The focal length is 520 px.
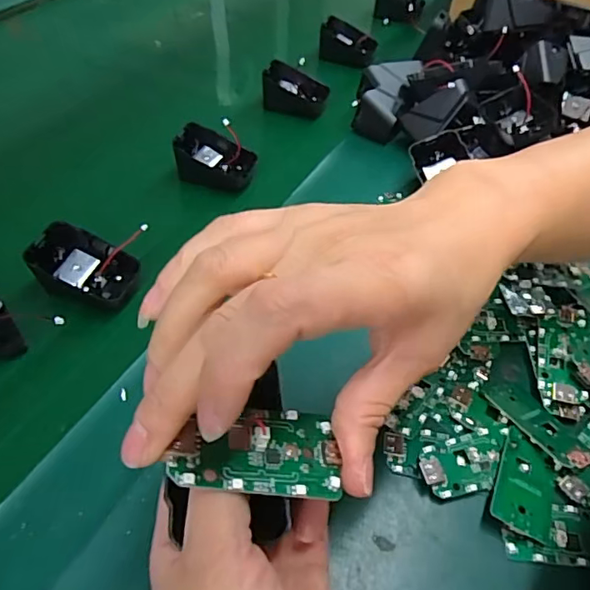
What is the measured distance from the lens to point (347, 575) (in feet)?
0.844

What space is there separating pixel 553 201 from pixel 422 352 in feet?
0.291

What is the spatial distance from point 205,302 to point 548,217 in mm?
143

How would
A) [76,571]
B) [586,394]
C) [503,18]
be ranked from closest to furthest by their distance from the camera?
[76,571] < [586,394] < [503,18]

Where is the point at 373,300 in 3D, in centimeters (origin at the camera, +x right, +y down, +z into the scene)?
(2.3, 0.2, 15.2)

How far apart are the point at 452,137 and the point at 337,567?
337mm

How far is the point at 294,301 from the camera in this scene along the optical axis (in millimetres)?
137

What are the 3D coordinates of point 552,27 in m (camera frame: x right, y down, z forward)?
(0.258, -0.268, 0.517)

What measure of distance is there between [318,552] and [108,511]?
0.123m

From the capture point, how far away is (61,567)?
25.1 cm

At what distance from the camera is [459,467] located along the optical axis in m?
0.291

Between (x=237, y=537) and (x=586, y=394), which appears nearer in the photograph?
(x=237, y=537)

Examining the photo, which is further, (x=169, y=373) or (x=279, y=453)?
(x=279, y=453)

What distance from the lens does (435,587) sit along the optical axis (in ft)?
0.846

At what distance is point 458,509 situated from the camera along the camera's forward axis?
0.926 ft

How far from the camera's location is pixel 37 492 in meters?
0.271

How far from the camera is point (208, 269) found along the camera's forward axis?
0.525ft

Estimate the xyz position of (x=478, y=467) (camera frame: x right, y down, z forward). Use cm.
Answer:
(10.3, 9.6, 29.0)

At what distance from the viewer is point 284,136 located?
0.528 m

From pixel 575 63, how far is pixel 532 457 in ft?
1.314

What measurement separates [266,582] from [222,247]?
10.4 cm

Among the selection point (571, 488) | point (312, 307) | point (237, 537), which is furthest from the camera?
point (571, 488)
